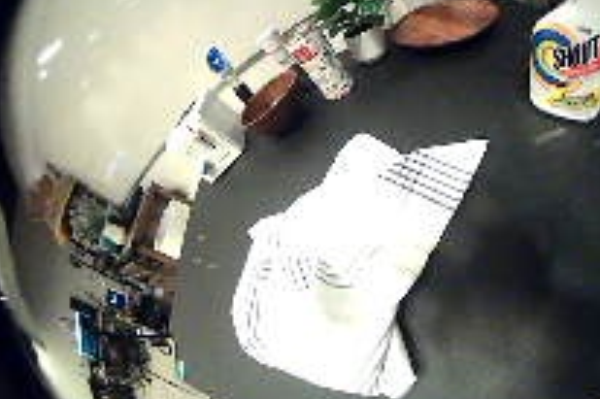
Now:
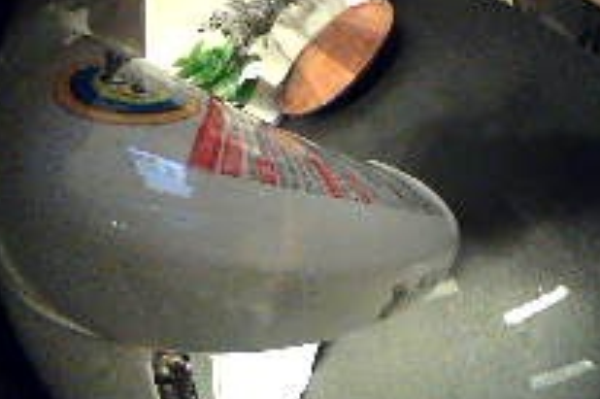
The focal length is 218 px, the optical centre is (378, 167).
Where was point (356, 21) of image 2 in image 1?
[461, 8]
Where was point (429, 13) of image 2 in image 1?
[512, 17]
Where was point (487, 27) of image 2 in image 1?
hidden
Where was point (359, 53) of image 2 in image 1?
[473, 23]
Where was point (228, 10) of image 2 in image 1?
out of view
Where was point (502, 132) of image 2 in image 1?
hidden
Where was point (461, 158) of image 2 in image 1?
hidden
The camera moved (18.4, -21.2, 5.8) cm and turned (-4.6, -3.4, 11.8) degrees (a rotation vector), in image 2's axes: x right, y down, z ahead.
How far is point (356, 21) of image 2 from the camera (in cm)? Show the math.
Same point in image 1: (461, 8)
Lens distortion: too large to triangulate
Depth by eye ≈ 35.8 cm
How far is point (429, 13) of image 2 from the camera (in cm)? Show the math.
Same point in image 1: (512, 17)
Lens distortion: too large to triangulate
Depth by eye ≈ 30.5 cm
